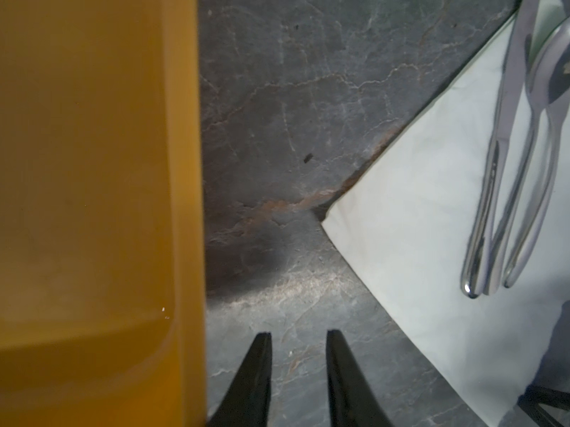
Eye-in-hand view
Q: What lateral correction lines the TCP up with the spoon near <566, 52>?
A: Right: 6.2 inches.
Q: How far into the scene is the yellow tub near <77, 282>, counting from the camera?
A: 4.0 inches.
Q: For the next grasp on the yellow tub, shift left or shift right?
A: Left.
Q: Need the vertical delta between the gripper's pointing axis and the yellow tub in gripper coordinates.
A: Up: 0.6 inches.
Q: Report the distance the spoon near <566, 52> lies ahead of the fingertips along the gripper's heading.
A: 3.8 inches.
Q: lateral/vertical alignment correction for the napkin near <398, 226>
A: Right: 2.4 inches; up: 0.7 inches.
Q: Hand frame: the spoon near <566, 52>'s up/down offset from the tool axis?
A: Up: 4.0 inches.
